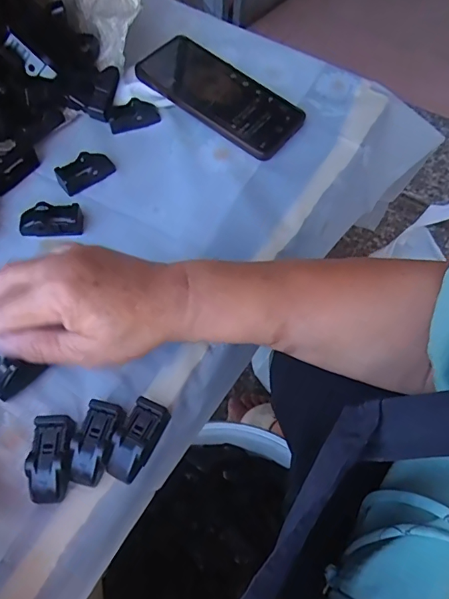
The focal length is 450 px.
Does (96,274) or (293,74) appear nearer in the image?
(96,274)

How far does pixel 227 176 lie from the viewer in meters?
0.402

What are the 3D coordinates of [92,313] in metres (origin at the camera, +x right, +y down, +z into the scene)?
(-0.077, 0.008, 0.261)

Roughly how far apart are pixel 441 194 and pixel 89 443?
1030 mm

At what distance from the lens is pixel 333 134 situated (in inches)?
17.58

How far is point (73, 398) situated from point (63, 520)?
0.075 meters

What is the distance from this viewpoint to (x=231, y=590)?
1.509ft

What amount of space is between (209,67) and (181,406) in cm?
34.7

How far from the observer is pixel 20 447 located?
28.7 centimetres

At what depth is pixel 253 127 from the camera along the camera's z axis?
432mm

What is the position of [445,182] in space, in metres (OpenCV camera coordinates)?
(0.530, -0.279, 1.066)

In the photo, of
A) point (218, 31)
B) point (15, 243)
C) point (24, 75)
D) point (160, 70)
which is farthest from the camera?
point (218, 31)

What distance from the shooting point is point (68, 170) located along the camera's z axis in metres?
0.387

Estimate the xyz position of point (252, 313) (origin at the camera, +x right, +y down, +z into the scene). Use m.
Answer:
(0.018, 0.009, 0.287)

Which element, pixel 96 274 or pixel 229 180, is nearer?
pixel 96 274

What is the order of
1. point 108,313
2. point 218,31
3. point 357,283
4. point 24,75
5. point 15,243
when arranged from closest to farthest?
point 108,313, point 357,283, point 15,243, point 24,75, point 218,31

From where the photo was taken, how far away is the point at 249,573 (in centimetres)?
46.2

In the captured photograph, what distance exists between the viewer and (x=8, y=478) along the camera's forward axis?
27.6 cm

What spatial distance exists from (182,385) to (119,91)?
0.305m

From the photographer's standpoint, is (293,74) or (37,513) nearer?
(37,513)

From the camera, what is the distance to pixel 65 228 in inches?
14.54

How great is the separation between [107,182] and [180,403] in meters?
0.213

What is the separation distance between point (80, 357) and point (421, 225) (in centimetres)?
61.2
